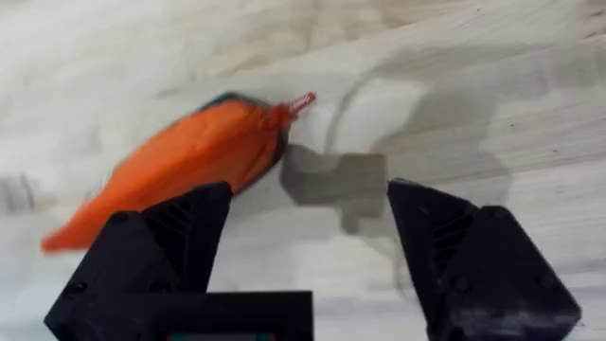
the spot at (x=277, y=74) depth from viewpoint (millimeters): 313
distance from camera to the spot at (x=92, y=166) (millimeters): 375
more distant: the spot at (x=394, y=31) or the spot at (x=64, y=56): spot at (x=64, y=56)
range the spot at (x=154, y=89) to the spot at (x=394, y=31) (millimeters): 234
depth to the spot at (x=317, y=299) (millimeters): 334
estimated depth of the spot at (x=148, y=107) (millimeters): 349
distance camera to the spot at (x=154, y=89) (millimeters): 345
